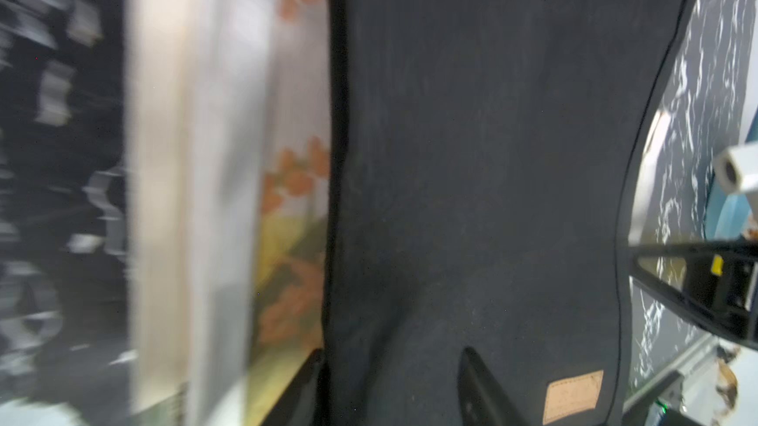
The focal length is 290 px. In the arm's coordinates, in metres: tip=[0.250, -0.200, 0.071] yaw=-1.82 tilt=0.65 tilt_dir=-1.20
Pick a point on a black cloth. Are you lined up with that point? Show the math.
Black cloth: at (485, 170)
Going straight down, the gripper lands at: (336, 297)
Error right in the picture ≈ 0.055 m
Error up in the picture ≈ 0.057 m
Picture right, in the arm's axes = (cos(yaw), sin(yaw)) = (cos(-1.82), sin(-1.82)) = (-0.247, -0.969)
Picture up, in the arm's axes = (-sin(yaw), cos(yaw)) = (0.969, -0.247)
Move = error right × picture right + error up × picture up = 0.055 × (-0.247, -0.969) + 0.057 × (0.969, -0.247) = (0.042, -0.067) m
Goal = tip + move = (0.250, -0.200) + (0.042, -0.067) = (0.292, -0.267) m
Distance to move = √(0.042² + (-0.067)²) = 0.079 m
Lined up (within 0.02 m)? 0.079 ≥ 0.02, so no
